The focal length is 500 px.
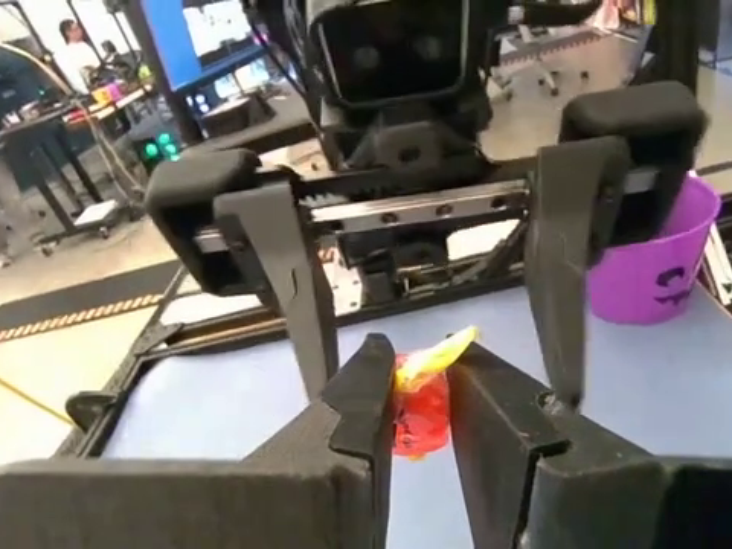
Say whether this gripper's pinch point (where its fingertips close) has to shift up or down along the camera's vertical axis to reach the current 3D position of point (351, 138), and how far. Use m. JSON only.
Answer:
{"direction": "up", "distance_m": 0.068}

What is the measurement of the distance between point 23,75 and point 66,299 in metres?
1.89

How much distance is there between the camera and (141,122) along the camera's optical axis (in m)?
4.51

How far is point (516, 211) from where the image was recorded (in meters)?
0.18

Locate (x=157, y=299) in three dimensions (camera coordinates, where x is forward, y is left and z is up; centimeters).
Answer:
(286.1, 119.9, -14.5)

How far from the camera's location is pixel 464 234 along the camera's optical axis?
74.4 centimetres

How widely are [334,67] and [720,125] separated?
320.8 centimetres

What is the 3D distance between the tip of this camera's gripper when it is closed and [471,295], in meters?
0.54

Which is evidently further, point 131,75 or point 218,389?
point 131,75

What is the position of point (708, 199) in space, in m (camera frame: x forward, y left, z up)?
(0.468, -0.332, 0.073)

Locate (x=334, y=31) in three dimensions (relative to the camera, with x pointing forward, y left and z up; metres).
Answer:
(0.149, 0.009, 0.073)

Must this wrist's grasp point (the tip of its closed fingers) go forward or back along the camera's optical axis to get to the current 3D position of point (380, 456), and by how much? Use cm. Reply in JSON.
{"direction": "back", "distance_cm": 4.5}

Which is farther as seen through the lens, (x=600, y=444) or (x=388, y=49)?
(x=388, y=49)

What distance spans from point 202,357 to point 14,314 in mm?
3328

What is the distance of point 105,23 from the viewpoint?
4269 mm

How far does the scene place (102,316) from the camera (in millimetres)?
2878

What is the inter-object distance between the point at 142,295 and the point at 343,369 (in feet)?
10.37

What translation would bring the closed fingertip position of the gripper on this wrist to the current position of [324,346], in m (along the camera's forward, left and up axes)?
(0.037, 0.025, -0.001)

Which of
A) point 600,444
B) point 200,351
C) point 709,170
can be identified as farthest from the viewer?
point 709,170

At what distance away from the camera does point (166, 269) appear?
10.399ft

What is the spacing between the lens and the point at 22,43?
12.969ft

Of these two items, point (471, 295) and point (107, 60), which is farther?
point (107, 60)

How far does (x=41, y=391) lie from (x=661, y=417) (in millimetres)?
2746

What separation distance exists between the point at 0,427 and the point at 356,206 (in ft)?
9.02

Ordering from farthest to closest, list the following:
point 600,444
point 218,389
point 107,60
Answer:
point 107,60, point 218,389, point 600,444

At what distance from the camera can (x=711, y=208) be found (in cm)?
46.0

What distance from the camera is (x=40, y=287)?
3.57 m
